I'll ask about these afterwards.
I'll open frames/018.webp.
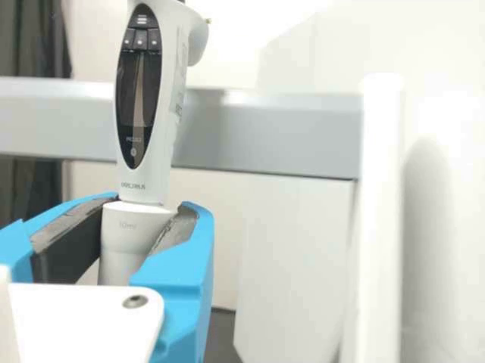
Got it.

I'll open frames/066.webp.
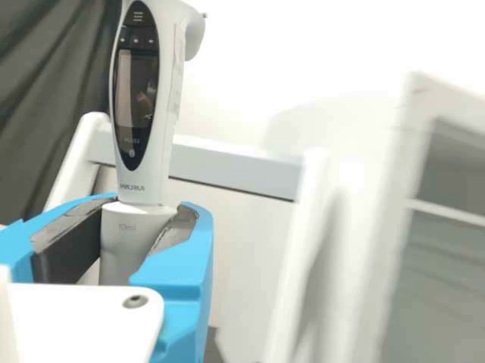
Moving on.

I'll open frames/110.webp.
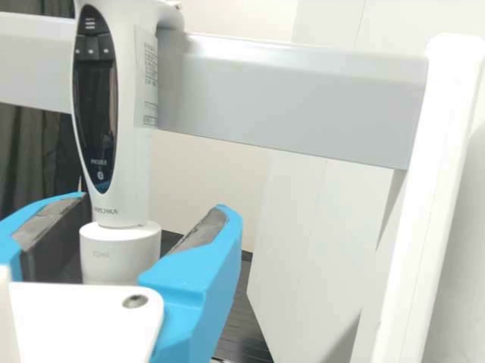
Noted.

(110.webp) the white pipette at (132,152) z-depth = 0.139 m
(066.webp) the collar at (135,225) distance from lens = 0.116 m
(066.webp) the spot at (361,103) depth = 0.358 m
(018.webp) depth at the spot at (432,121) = 0.201 m
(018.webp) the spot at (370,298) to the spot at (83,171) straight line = 1.071 m
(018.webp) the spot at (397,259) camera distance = 0.167 m
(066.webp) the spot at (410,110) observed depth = 0.307 m
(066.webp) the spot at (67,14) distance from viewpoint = 1.121 m
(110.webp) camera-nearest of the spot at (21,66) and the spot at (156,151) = the spot at (21,66)
